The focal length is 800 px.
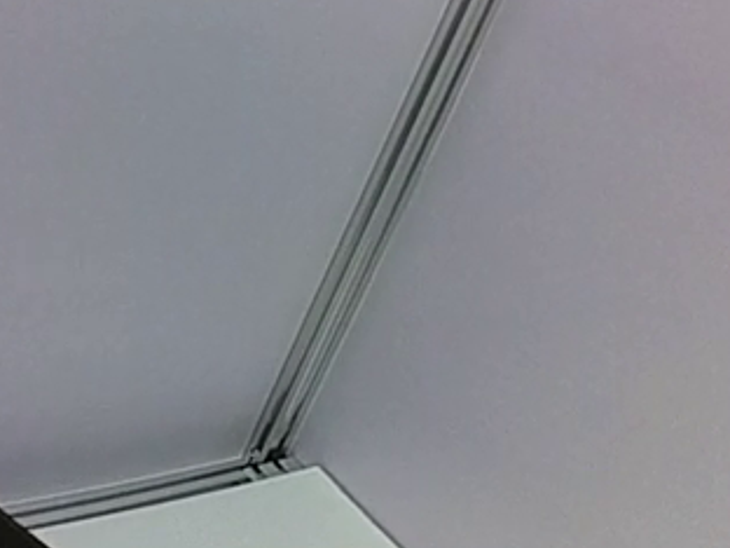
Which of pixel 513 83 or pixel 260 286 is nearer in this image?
pixel 513 83

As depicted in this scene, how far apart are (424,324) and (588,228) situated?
18.3 cm

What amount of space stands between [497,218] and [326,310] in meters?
0.204

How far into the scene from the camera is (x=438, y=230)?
72.0 cm

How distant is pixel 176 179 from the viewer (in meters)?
0.584

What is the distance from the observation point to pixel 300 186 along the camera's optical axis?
684 mm

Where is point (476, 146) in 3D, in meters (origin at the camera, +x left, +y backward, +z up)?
(-0.098, -0.692, 0.112)

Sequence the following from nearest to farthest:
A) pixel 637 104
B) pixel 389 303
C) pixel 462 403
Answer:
pixel 637 104 → pixel 462 403 → pixel 389 303

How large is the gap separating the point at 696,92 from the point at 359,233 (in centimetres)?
33.9

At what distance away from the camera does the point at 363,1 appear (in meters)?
0.611

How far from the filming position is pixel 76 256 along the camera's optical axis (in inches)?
21.84

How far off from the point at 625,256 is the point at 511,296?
110 mm

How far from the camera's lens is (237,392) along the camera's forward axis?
0.787 metres

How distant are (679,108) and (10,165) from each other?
48.3cm

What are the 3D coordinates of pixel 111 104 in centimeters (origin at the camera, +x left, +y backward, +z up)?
(16.9, -50.5, 11.1)

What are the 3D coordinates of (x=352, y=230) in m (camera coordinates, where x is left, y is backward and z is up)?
(0.012, -0.760, 0.041)

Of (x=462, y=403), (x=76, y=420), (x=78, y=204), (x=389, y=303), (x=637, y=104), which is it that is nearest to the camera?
(x=78, y=204)

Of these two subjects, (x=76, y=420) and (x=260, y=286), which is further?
(x=260, y=286)

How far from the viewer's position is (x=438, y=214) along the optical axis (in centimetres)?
72.0

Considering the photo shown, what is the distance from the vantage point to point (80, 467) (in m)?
0.687

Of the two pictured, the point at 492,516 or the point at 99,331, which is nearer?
the point at 99,331

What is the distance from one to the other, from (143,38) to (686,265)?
0.423m

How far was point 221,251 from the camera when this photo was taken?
25.94 inches
